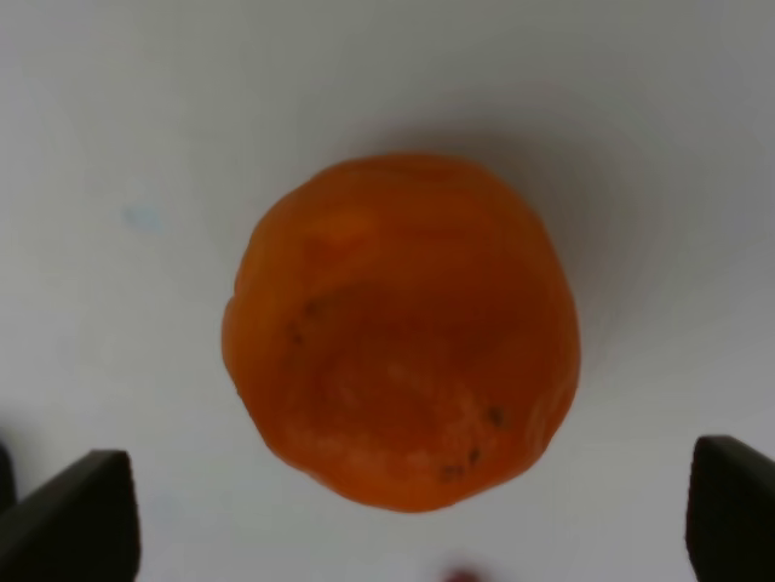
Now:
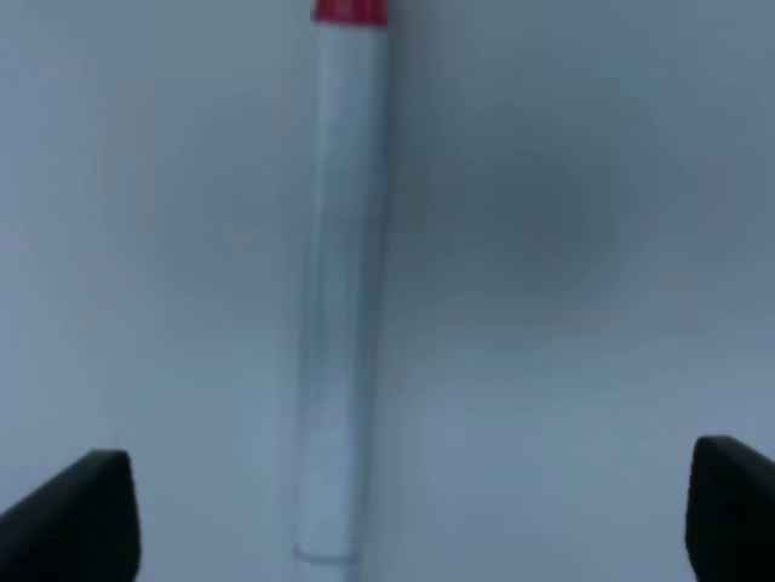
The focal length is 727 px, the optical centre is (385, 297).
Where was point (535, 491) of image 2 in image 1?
out of view
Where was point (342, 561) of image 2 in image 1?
out of view
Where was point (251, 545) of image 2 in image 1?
out of view
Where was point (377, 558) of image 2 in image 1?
out of view
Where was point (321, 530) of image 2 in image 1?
out of view
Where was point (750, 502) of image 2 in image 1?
on the gripper
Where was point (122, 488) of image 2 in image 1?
on the gripper
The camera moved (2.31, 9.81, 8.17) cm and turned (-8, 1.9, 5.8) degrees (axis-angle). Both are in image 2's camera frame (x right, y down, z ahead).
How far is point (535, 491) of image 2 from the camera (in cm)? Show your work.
Same point in image 1: out of view, so can't triangulate
Depth by eye ≈ 19.1 cm
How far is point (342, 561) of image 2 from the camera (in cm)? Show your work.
Same point in image 1: out of view, so can't triangulate
Depth by eye ≈ 19.7 cm
